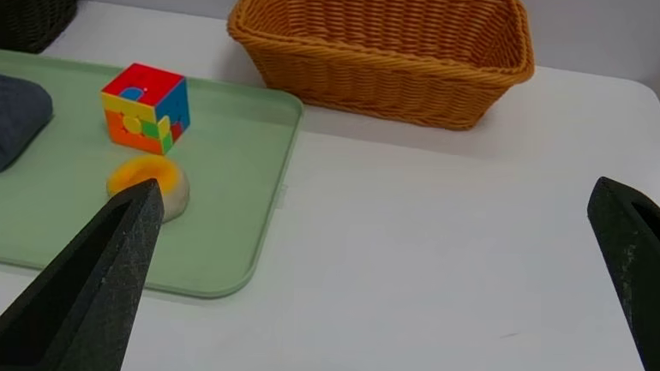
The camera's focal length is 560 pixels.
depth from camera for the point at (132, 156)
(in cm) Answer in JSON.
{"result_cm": 50.8}
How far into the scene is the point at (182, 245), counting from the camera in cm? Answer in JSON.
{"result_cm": 43.5}
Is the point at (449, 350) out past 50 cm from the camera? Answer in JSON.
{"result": false}
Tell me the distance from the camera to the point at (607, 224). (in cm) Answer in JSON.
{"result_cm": 11.2}
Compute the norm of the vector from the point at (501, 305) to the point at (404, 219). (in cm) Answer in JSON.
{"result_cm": 10.8}
